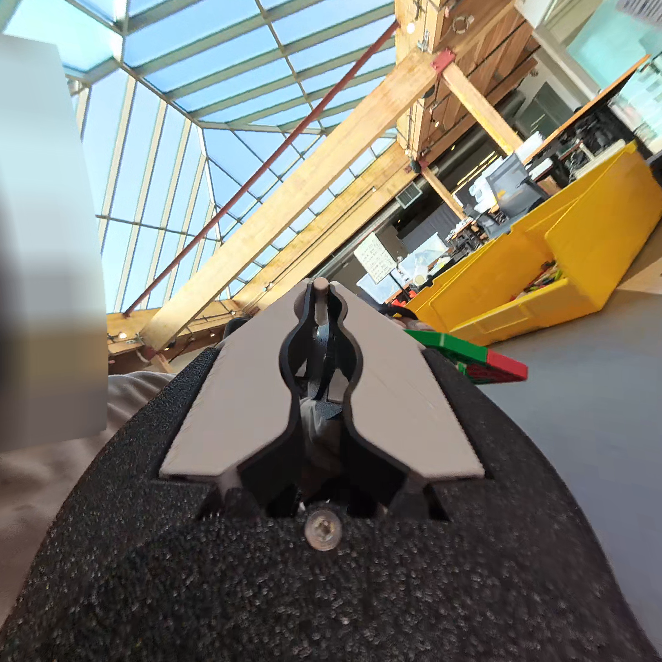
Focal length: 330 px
Please verify whether the lens is less than 200 millimeters from the white rod at [320, 301]. True or false?
Answer: true
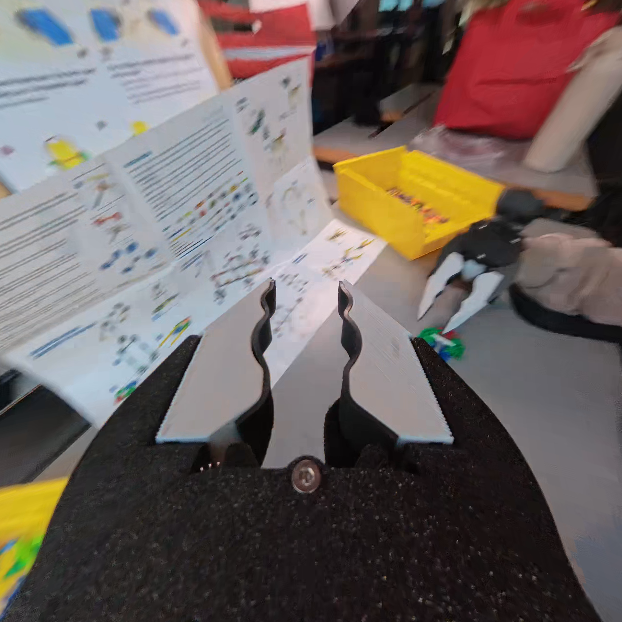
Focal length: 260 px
Please verify whether the lens is less than 70 millimeters from the point at [314, 518]. True or false?
Answer: true
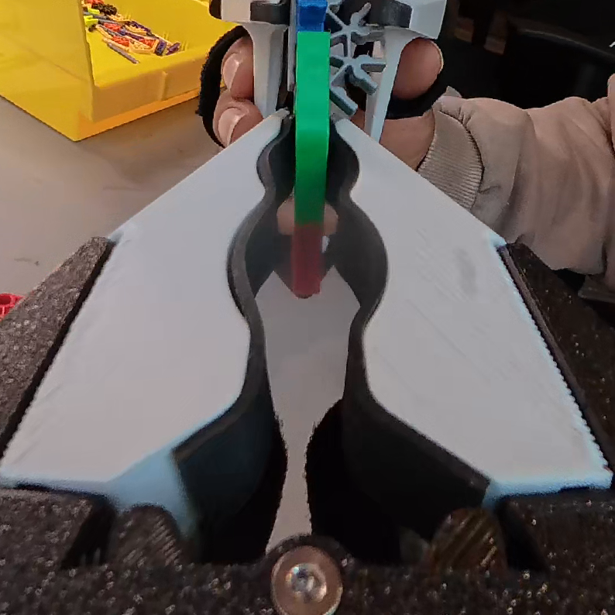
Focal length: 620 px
Please verify whether the lens is less than 30 millimeters from the point at [222, 352]. True or false?
Answer: false
